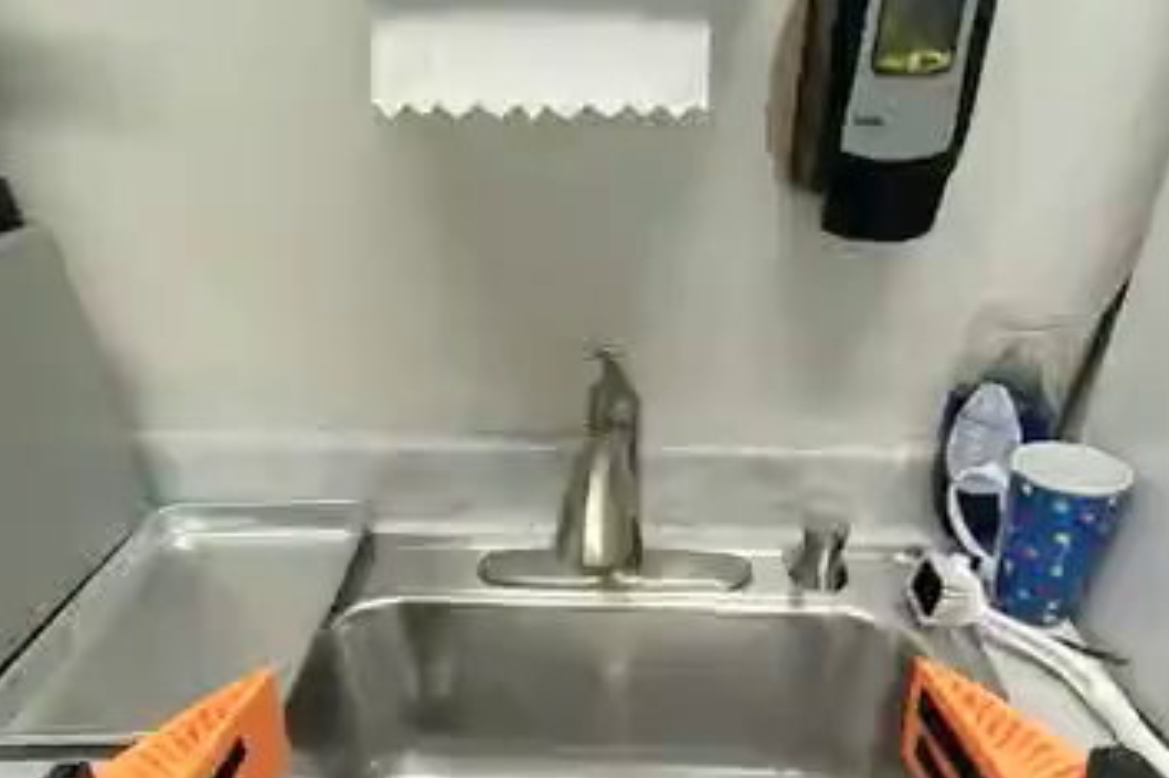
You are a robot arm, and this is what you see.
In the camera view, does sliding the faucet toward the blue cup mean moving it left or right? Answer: Right
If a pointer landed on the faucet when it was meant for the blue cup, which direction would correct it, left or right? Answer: Right
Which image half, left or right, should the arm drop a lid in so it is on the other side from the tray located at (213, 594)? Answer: Right
